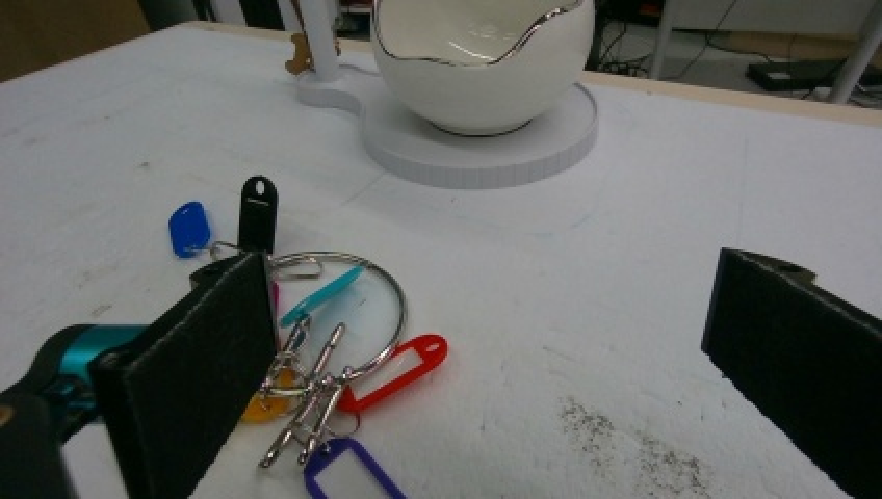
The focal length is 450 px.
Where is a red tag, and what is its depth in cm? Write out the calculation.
Location: (427, 348)
Endpoints: (338, 405), (444, 339)
Apparent span = √((444 - 338)² + (405 - 339)²) = 125 px
Physical span ≈ 4.7 cm
Distance from the camera = focal length · physical span / apparent span = 450 · 4.7 / 125 = 16.9 cm
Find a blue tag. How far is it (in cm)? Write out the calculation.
Location: (188, 223)
Endpoints: (171, 234), (206, 225)
Apparent span = √((206 - 171)² + (234 - 225)²) = 36 px
Physical span ≈ 2.1 cm
Distance from the camera = focal length · physical span / apparent span = 450 · 2.1 / 36 = 26.2 cm
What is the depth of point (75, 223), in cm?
27.1
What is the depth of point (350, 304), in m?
0.208
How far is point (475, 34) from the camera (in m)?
0.321
